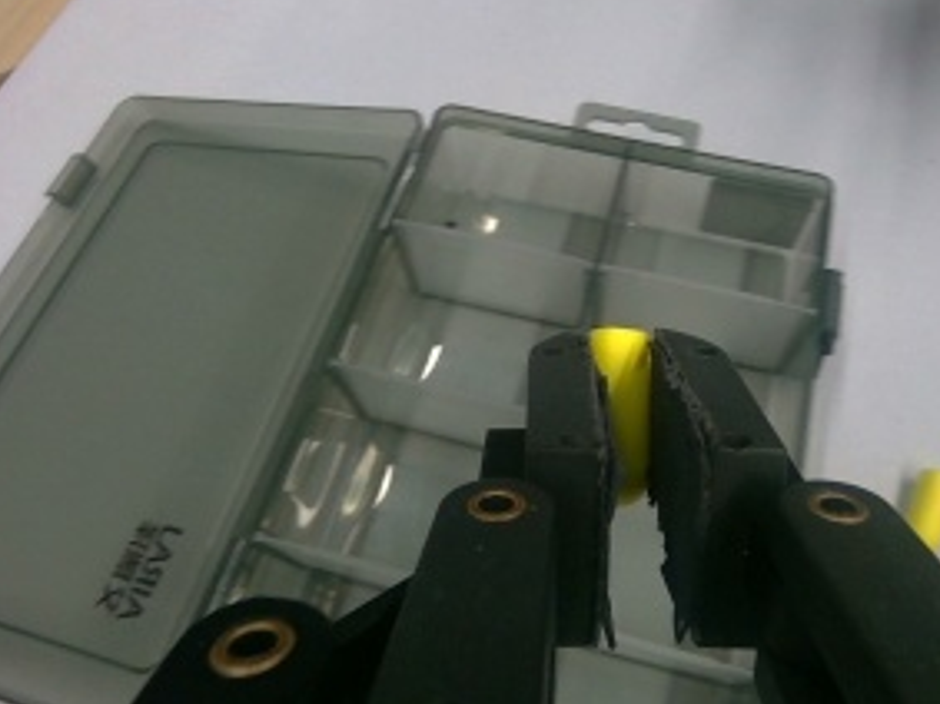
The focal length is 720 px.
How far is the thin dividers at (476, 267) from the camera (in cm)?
22.8
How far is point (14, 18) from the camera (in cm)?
34.1
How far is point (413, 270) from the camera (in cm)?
24.0
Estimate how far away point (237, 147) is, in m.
0.279
